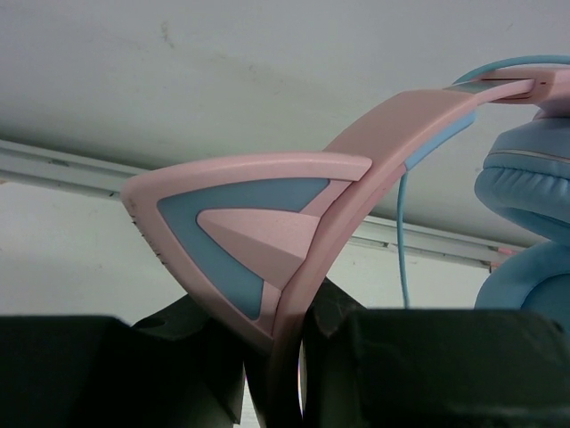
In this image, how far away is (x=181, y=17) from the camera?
11.23 inches

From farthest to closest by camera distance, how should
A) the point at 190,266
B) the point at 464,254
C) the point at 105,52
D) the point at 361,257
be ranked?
the point at 464,254 > the point at 361,257 > the point at 105,52 > the point at 190,266

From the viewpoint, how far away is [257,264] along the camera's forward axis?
0.248ft

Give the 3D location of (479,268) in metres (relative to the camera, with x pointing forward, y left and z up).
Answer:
(0.566, -0.315, -0.082)

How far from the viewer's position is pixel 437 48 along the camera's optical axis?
290 mm

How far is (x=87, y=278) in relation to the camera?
15.74 inches

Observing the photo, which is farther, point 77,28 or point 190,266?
point 77,28

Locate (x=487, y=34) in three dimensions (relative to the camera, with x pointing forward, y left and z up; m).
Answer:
(0.274, -0.160, 0.147)

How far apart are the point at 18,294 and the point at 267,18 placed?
383 mm

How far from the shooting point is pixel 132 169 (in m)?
0.472

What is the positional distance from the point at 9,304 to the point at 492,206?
45.7cm

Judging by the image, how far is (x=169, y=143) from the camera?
0.447 m

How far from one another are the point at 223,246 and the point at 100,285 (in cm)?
39.4

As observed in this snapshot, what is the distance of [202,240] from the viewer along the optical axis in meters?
0.070

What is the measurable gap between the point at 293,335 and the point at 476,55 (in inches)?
12.34

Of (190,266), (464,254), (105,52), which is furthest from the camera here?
(464,254)

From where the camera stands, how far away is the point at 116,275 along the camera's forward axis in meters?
0.409

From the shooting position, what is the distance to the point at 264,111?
0.380 meters

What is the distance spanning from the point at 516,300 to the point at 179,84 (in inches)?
13.36

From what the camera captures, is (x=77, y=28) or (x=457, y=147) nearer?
(x=77, y=28)

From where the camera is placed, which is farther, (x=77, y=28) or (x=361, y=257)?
(x=361, y=257)

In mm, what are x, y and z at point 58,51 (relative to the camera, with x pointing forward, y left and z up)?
(327, 218, 159)

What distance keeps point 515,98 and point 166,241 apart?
0.339 feet
